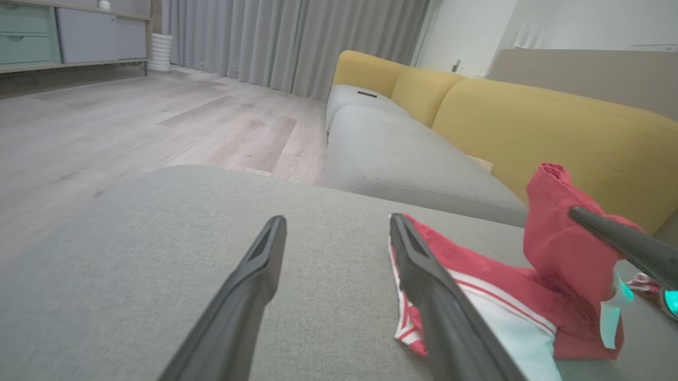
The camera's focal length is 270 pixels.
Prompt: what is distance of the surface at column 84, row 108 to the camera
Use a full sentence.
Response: The surface at column 84, row 108 appears at a camera distance of 57.8 in.

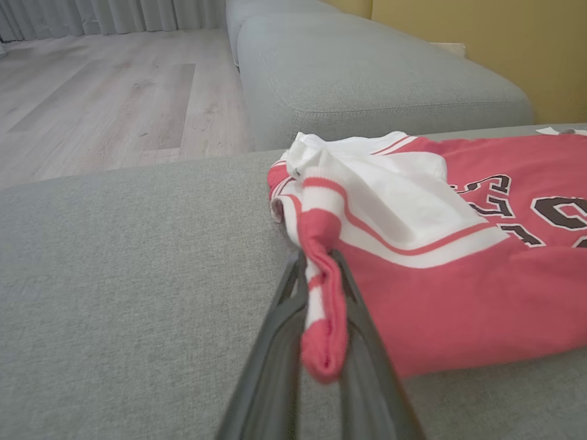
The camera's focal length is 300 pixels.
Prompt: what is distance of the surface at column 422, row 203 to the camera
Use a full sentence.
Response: The surface at column 422, row 203 appears at a camera distance of 6.7 in.

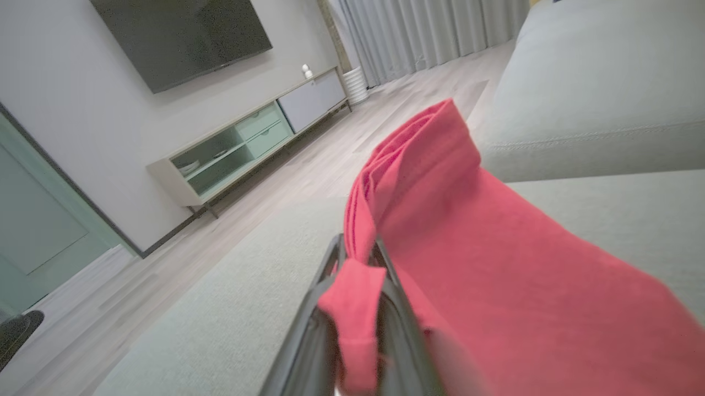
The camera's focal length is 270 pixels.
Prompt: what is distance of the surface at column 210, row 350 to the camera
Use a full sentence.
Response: The surface at column 210, row 350 appears at a camera distance of 11.6 in.

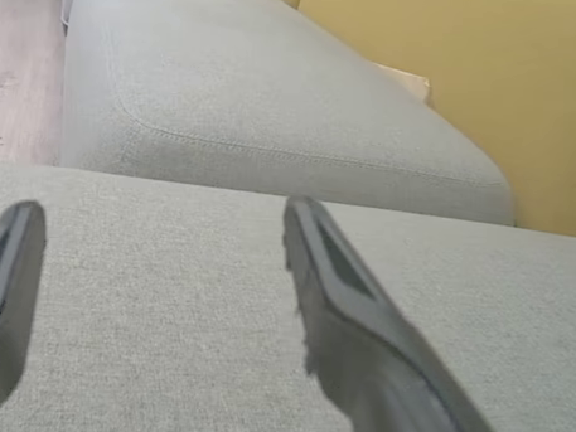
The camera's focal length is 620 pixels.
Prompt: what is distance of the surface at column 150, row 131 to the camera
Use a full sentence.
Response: The surface at column 150, row 131 appears at a camera distance of 26.5 in.

